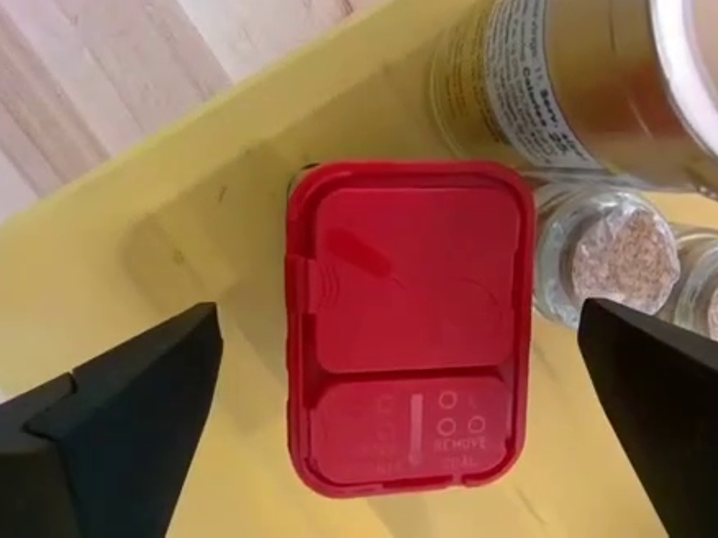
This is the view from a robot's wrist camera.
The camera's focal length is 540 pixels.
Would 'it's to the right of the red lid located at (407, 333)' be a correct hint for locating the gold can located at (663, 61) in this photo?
Yes.
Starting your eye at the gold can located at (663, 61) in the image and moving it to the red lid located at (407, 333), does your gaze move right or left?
Left.
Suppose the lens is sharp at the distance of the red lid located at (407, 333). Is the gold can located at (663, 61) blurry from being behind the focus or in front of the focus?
In front of the focus.
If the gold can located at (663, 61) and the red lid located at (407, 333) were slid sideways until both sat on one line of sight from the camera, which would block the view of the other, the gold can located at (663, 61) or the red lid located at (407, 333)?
The gold can.
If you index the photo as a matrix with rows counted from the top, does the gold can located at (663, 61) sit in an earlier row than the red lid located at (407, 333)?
Yes.
